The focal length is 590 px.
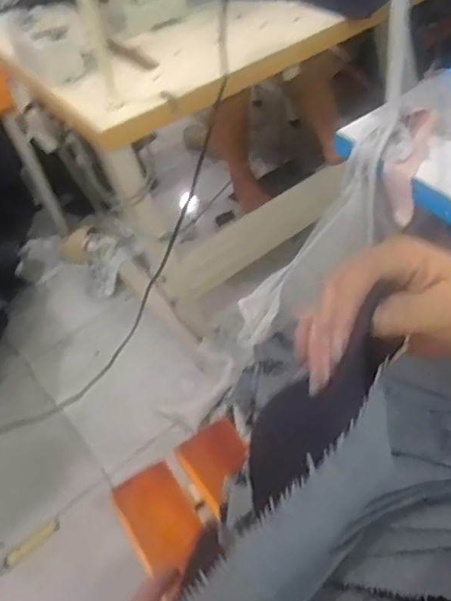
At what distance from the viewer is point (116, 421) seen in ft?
4.243

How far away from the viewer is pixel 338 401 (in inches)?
11.01

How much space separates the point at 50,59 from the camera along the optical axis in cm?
87.6

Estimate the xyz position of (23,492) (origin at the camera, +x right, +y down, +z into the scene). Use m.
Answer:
(-0.383, 0.364, 1.246)

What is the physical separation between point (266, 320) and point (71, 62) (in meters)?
0.483

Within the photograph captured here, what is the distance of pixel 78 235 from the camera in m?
1.623

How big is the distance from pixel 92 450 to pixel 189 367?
250 millimetres

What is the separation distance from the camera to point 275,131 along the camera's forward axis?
1.829 metres

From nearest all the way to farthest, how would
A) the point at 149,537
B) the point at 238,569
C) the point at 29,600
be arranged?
the point at 238,569 → the point at 149,537 → the point at 29,600

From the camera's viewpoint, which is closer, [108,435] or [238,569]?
[238,569]

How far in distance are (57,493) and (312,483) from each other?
105.6 cm

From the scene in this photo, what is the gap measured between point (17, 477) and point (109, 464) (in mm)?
176

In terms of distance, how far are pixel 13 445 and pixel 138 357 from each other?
294 mm

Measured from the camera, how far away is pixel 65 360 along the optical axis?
55.98 inches

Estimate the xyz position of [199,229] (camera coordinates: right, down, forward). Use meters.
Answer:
(-0.065, -0.201, 1.640)

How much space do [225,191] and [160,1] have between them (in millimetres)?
646

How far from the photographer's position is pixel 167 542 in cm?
71.0

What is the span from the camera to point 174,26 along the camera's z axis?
0.944 meters

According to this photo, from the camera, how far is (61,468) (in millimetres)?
1272

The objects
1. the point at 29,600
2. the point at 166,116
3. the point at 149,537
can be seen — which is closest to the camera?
the point at 149,537

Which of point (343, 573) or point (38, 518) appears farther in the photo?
point (38, 518)

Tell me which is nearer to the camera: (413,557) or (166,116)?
(413,557)

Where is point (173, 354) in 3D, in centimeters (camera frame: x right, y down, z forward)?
(-10.8, 11.2, 133.2)
